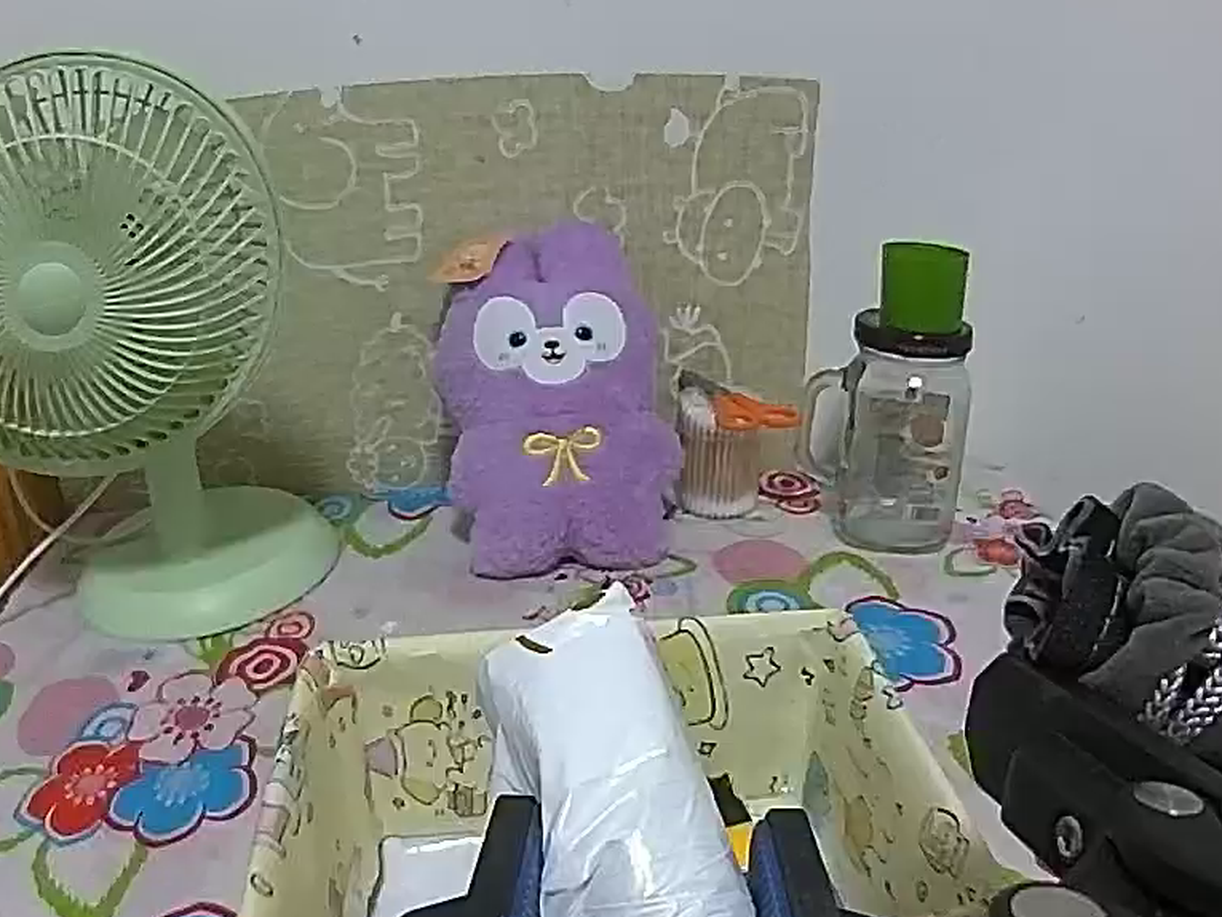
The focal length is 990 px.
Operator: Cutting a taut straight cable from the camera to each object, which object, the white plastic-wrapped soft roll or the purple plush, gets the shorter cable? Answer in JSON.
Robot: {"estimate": "the white plastic-wrapped soft roll"}
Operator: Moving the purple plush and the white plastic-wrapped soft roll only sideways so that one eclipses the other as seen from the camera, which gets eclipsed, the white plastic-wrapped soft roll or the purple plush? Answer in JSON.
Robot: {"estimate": "the purple plush"}
